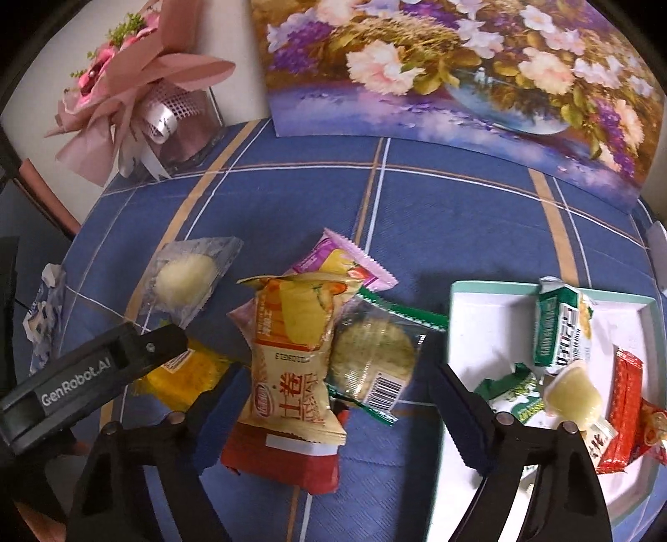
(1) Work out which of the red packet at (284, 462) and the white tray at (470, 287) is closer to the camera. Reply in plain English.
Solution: The red packet, by the look of it.
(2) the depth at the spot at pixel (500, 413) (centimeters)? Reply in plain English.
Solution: It's about 6.6 centimeters away.
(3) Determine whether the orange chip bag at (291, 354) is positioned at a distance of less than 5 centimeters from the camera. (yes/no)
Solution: no
